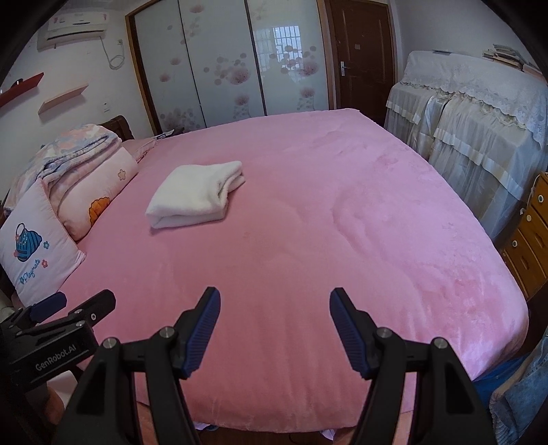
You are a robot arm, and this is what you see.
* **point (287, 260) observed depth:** 32 cm
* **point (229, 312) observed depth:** 27 cm
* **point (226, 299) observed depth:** 29 cm
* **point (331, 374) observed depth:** 19 cm
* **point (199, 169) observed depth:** 56 cm
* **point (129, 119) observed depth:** 163 cm
